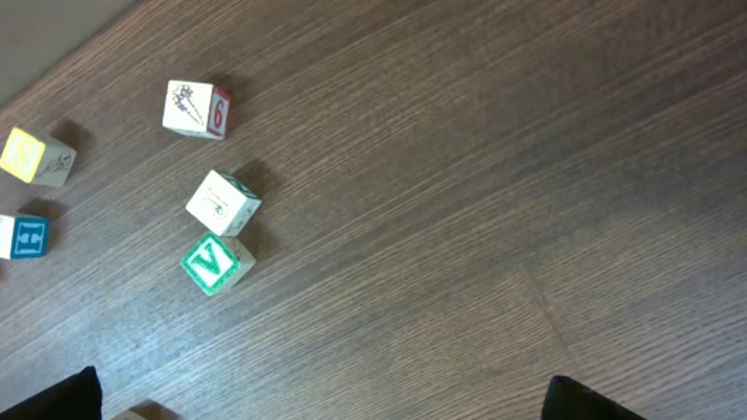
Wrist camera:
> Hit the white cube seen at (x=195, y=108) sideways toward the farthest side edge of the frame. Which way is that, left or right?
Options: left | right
right
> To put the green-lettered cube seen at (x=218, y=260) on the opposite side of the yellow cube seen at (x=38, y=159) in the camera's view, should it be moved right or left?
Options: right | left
left
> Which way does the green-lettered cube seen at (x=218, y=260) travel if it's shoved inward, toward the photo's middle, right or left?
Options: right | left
right
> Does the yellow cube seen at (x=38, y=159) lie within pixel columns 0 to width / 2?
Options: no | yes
yes
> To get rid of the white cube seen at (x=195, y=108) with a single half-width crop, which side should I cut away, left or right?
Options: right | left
left
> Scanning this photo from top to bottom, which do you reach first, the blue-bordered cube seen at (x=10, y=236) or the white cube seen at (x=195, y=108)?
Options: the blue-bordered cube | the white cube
the white cube
